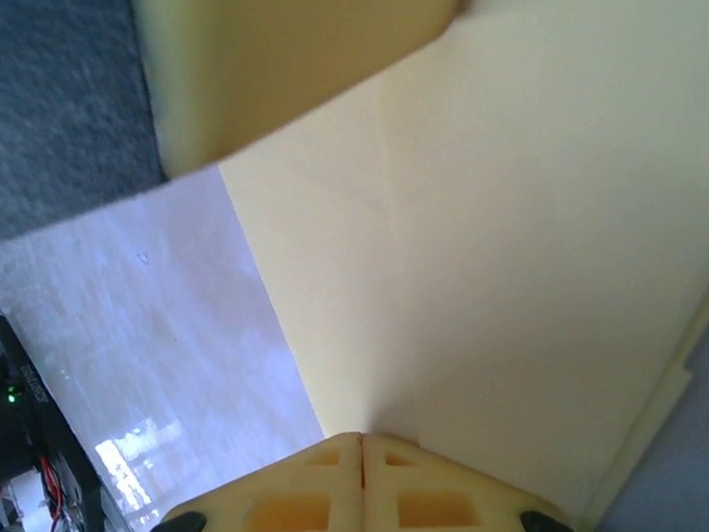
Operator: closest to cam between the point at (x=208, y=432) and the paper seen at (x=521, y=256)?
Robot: Going with the paper seen at (x=521, y=256).
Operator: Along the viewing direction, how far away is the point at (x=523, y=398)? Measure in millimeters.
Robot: 67 mm.
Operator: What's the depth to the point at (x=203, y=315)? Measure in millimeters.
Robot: 132 mm from the camera.
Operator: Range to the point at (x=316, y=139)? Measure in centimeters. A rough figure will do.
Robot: About 8 cm.
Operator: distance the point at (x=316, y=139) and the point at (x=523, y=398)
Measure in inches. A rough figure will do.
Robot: I get 2 in.
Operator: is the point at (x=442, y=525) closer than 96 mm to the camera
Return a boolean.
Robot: True
